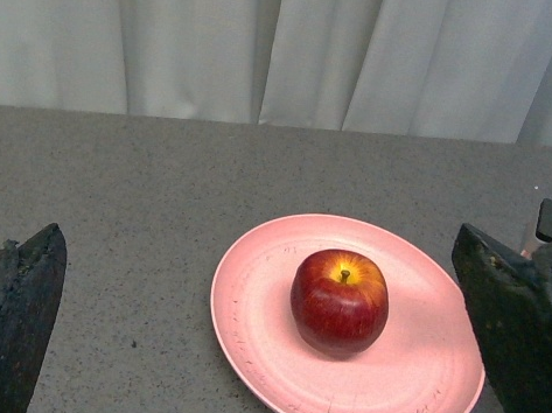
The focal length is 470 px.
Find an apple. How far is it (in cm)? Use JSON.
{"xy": [340, 302], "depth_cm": 34.9}
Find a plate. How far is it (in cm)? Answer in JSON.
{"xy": [259, 335], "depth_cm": 39.6}
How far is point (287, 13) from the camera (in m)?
0.602
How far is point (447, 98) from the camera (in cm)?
67.9
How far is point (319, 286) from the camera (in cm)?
36.0
